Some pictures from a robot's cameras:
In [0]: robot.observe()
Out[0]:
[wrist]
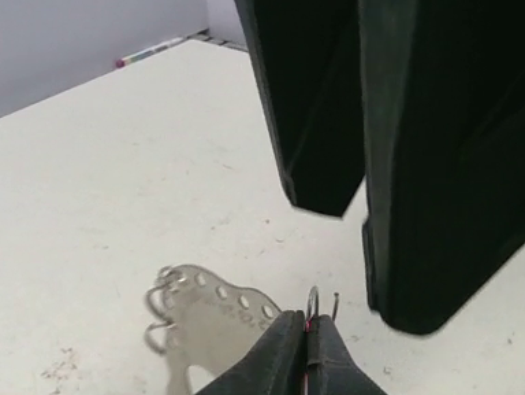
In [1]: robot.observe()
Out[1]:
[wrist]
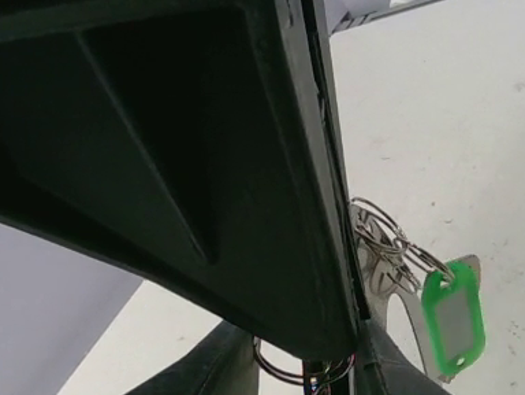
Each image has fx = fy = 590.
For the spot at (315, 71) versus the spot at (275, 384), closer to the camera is the spot at (315, 71).
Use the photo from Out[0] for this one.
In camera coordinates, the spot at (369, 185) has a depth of 9.0 centimeters.
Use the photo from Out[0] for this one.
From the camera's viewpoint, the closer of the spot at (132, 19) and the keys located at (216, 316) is the keys located at (216, 316).
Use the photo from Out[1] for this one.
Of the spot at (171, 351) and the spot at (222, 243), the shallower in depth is the spot at (222, 243).
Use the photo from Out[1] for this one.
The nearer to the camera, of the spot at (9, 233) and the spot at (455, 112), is the spot at (455, 112).
